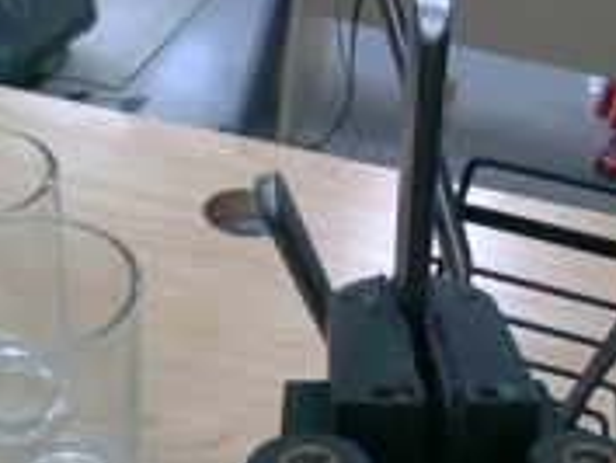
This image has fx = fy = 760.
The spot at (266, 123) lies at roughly 1877 millimetres from the camera.
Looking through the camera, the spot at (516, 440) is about 74 millimetres away.
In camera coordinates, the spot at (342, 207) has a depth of 464 millimetres.
